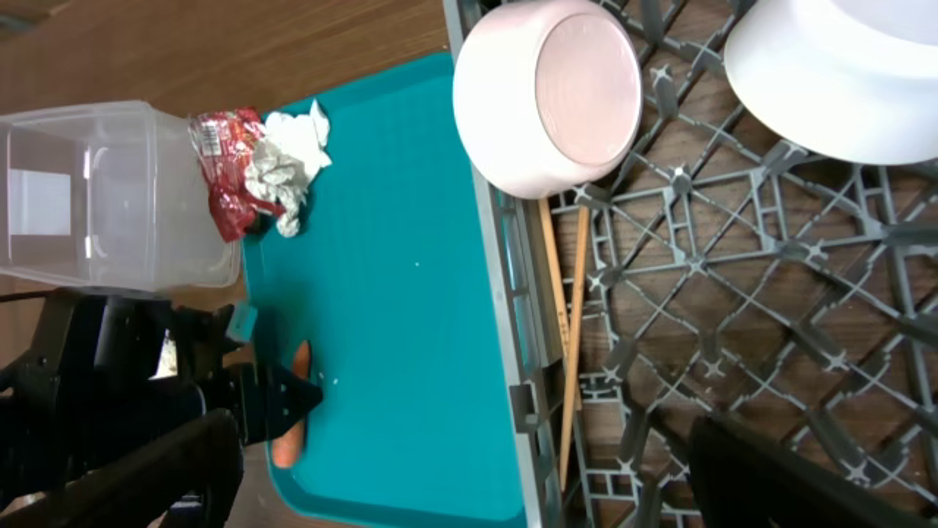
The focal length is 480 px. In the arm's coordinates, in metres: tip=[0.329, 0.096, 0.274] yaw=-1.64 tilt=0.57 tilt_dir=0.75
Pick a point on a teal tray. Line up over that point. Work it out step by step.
Teal tray: pixel (370, 286)
Where the gripper would land: (625, 294)
Gap right in the image ≈ -0.230 m
Gap up in the image ≈ -0.008 m
Image right, in the arm's axes = (cos(yaw), sin(yaw)) = (cos(-1.64), sin(-1.64)) = (-0.069, -0.998)
Image up, in the arm's axes = (-sin(yaw), cos(yaw)) = (0.998, -0.069)
Move = gap right · image right + gap up · image up = -0.230 · (-0.069, -0.998) + (-0.008) · (0.998, -0.069) = (0.008, 0.230) m
New position = tip + move = (0.329, 0.096) + (0.008, 0.230) = (0.337, 0.326) m
Length of the move = √(0.008² + 0.230²) = 0.230 m
Already lined up (within 0.02 m)? 0.230 ≥ 0.02, so no
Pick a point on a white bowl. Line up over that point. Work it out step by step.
White bowl: pixel (548, 72)
Where the gripper would land: (625, 294)
Gap right in the image ≈ -0.027 m
Gap up in the image ≈ 0.123 m
Image right, in the arm's axes = (cos(yaw), sin(yaw)) = (cos(-1.64), sin(-1.64)) = (-0.069, -0.998)
Image up, in the arm's axes = (-sin(yaw), cos(yaw)) = (0.998, -0.069)
Move = gap right · image right + gap up · image up = -0.027 · (-0.069, -0.998) + 0.123 · (0.998, -0.069) = (0.125, 0.018) m
New position = tip + move = (0.329, 0.096) + (0.125, 0.018) = (0.454, 0.114) m
Length of the move = √(0.125² + 0.018²) = 0.126 m
Already lined up (within 0.02 m)? 0.126 ≥ 0.02, so no
